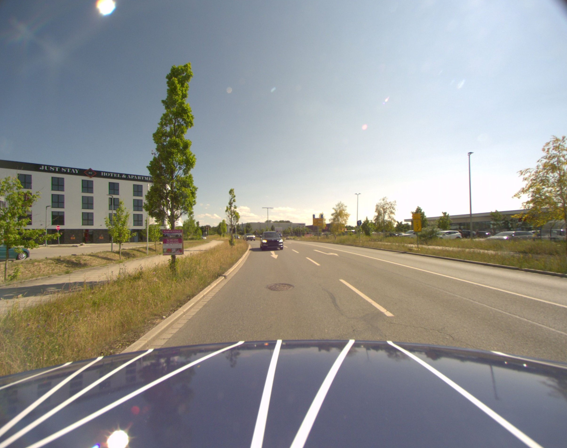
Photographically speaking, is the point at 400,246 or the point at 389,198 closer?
the point at 400,246

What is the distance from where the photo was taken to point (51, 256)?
59.1 ft

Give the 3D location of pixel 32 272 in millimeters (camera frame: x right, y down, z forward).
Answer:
(-15596, 3001, 12932)

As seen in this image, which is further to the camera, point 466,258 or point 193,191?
point 466,258

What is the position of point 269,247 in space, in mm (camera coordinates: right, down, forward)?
(-1178, 2020, 18006)

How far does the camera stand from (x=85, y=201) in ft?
136

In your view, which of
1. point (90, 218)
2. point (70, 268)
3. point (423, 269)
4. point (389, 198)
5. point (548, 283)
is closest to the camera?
point (548, 283)

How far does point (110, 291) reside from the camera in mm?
5724

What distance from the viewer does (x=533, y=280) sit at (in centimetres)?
717

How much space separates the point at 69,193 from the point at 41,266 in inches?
1441

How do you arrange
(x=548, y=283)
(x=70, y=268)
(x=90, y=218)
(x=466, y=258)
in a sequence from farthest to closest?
(x=90, y=218) → (x=70, y=268) → (x=466, y=258) → (x=548, y=283)

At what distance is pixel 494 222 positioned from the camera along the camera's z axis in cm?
5203

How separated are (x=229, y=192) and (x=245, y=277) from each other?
13410 mm

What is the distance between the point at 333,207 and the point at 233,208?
1214 inches

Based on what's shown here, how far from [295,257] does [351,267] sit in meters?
4.62

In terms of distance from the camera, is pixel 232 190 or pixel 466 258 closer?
pixel 466 258

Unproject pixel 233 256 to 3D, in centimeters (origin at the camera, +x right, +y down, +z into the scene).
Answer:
(-282, 185, 1218)

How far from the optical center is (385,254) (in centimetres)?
1466

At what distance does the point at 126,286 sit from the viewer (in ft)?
20.3

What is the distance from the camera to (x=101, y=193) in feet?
139

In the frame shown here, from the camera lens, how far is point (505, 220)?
1988 inches

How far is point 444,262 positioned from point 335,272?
698 centimetres

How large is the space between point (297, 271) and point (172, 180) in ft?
19.1
